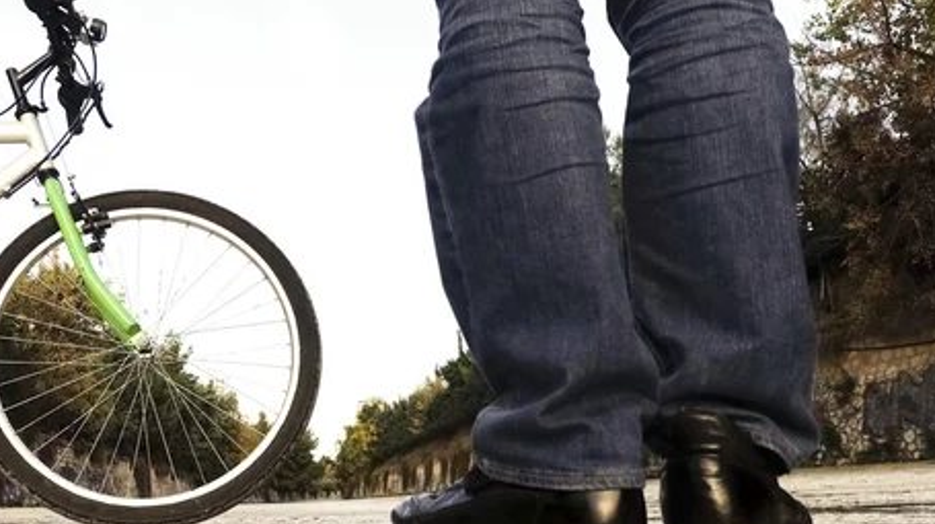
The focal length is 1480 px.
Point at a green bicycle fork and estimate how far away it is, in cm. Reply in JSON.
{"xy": [89, 272], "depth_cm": 261.5}
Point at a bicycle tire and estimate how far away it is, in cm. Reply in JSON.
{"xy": [132, 512], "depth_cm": 243.3}
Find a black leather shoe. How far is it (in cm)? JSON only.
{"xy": [525, 522], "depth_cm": 174.4}
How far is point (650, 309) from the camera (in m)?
1.861
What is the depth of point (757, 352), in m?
1.790
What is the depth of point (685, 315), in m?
1.836
